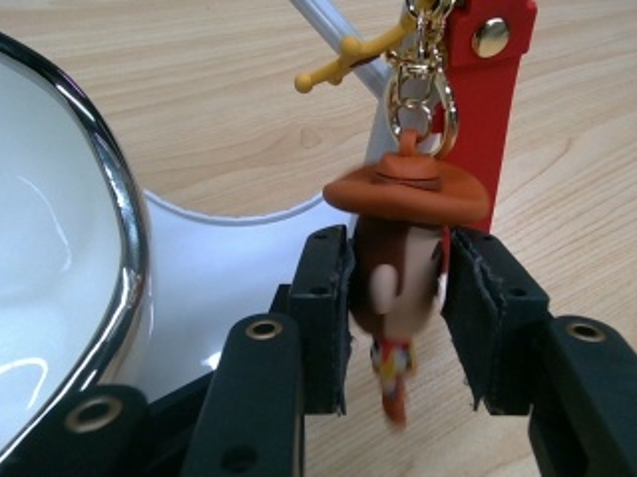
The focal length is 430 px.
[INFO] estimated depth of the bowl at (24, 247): 14.0 cm.
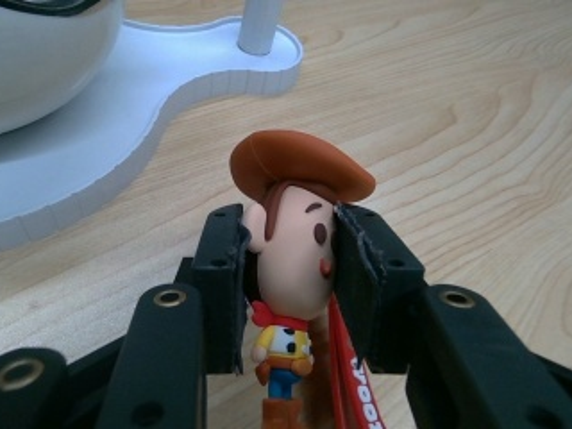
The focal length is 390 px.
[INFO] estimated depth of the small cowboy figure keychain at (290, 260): 9.5 cm.
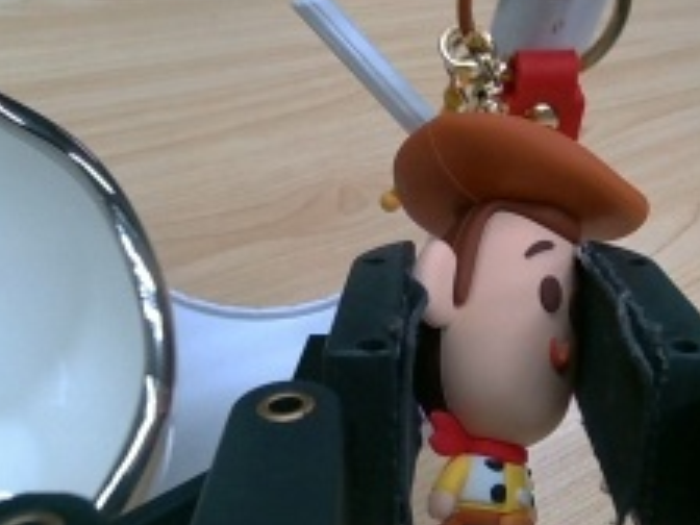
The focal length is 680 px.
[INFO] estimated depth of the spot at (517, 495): 8.8 cm.
